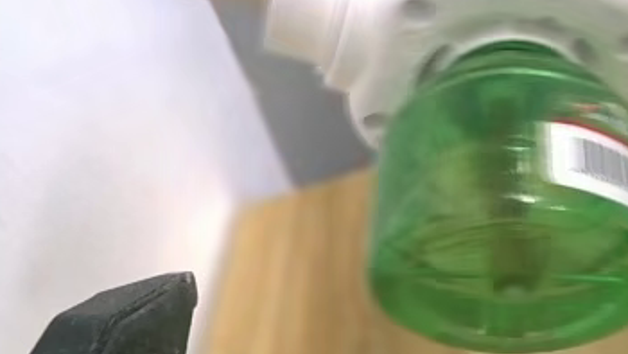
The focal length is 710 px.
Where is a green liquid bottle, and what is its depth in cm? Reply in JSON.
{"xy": [519, 238], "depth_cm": 9.8}
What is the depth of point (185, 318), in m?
0.099
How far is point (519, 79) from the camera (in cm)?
10.4
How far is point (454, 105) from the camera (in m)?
0.105
